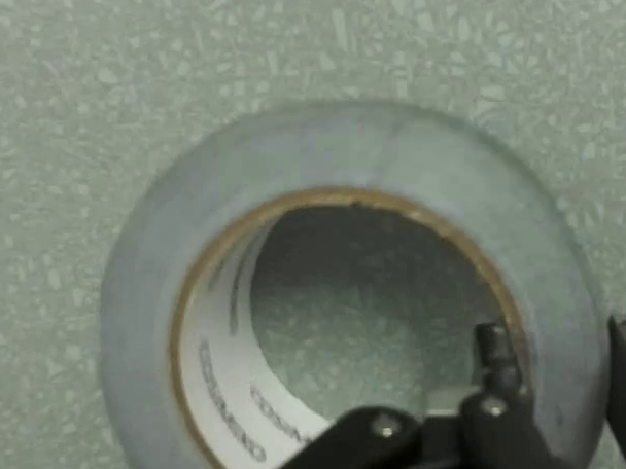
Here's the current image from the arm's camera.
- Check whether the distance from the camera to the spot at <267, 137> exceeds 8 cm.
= Yep
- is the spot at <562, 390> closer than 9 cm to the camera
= Nope
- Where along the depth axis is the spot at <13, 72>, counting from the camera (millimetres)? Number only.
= 232
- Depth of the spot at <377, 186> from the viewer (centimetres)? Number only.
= 15.9
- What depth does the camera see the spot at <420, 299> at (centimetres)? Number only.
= 21.5
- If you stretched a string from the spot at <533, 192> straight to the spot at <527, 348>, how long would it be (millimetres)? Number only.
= 34
